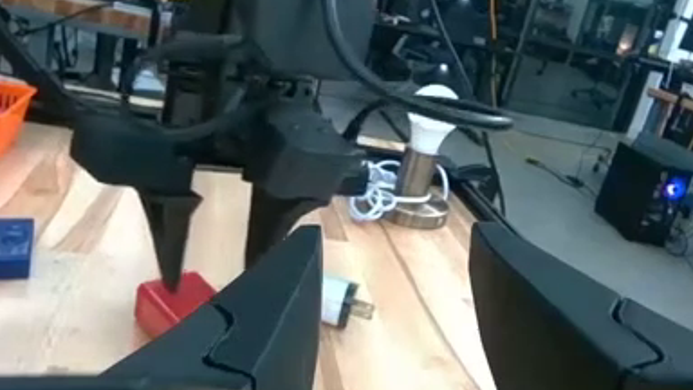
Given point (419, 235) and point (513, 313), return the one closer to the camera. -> Point (513, 313)
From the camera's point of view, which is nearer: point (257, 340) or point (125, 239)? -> Point (257, 340)
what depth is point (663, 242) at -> 330.5 cm
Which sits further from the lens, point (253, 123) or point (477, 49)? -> Point (477, 49)
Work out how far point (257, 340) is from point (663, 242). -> 371.0 cm
